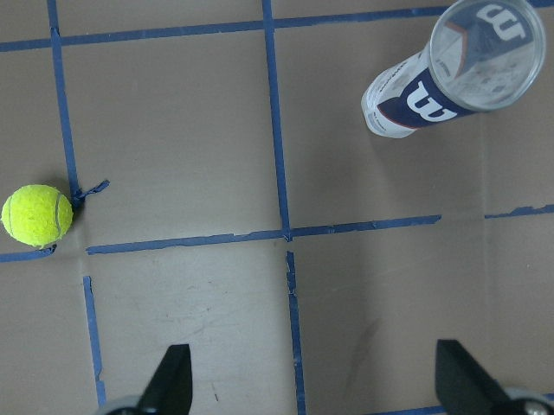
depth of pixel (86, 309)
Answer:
47.4 centimetres
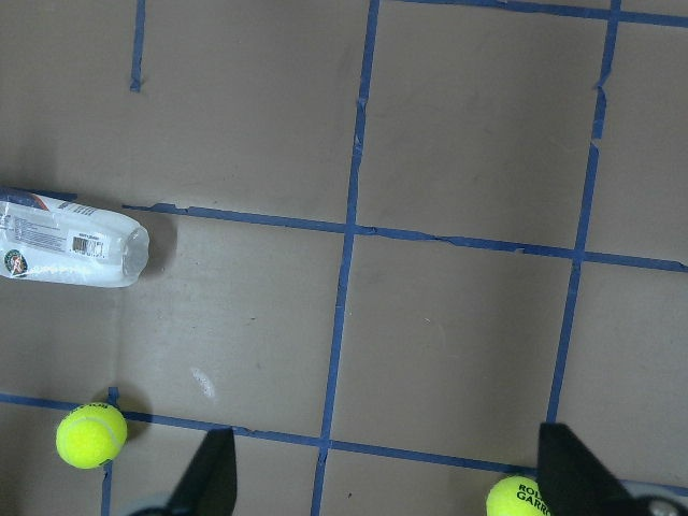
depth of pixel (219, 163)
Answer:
52.8 centimetres
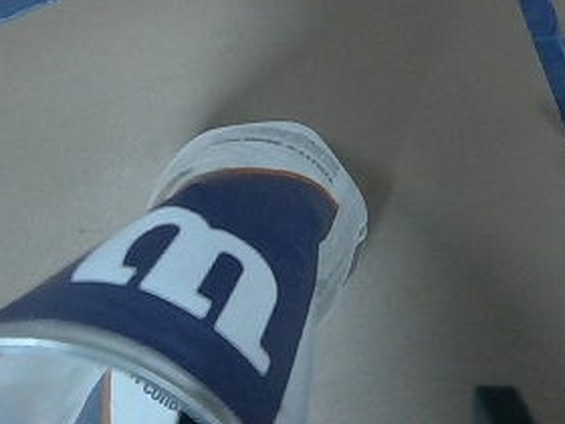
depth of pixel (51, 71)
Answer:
33.4 centimetres
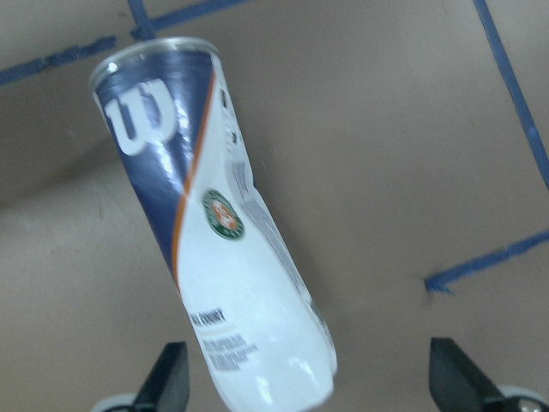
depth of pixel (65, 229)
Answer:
26.7 centimetres
